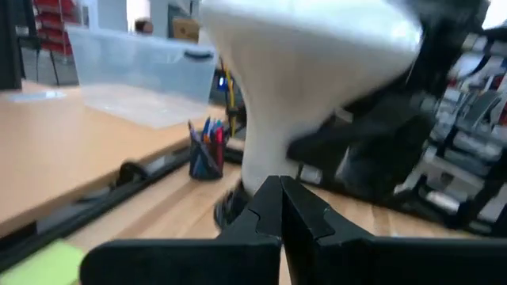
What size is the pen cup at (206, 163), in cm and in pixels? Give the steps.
Physical size ~ 8.5 cm
Edge pixels: (206, 180), (207, 143)
Apparent size = sqrt((207 - 206)**2 + (180 - 143)**2) = 37 px
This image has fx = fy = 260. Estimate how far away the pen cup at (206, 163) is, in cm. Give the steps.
Depth = focal length * physical size / apparent size = 260 * 8.5 / 37 = 59.7 cm
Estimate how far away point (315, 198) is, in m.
0.083
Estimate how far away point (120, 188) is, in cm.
48.0
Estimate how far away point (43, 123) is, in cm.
69.6
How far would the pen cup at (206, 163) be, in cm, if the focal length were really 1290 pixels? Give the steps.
Depth = focal length * physical size / apparent size = 1290 * 8.5 / 37 = 296.4 cm
